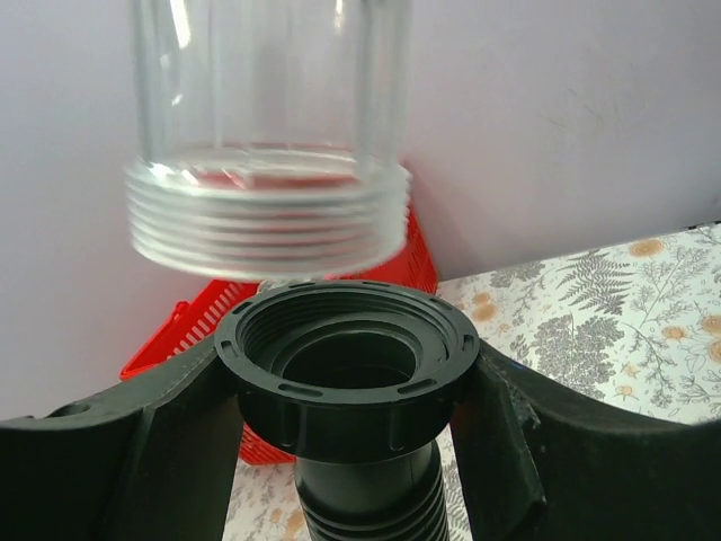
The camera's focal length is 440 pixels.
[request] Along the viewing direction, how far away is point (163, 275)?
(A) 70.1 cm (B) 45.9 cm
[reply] A
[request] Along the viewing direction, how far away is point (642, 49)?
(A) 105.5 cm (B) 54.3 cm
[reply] B
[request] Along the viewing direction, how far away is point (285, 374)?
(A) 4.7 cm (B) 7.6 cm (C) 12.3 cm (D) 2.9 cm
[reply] C
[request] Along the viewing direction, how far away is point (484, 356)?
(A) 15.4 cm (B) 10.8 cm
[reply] B
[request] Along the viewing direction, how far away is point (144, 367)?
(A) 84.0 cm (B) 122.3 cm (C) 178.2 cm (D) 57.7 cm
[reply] D
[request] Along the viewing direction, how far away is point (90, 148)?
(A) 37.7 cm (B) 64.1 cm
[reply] B
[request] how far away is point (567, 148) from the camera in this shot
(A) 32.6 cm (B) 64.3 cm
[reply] B
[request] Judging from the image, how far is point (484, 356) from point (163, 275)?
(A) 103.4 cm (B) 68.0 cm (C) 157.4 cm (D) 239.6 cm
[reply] B
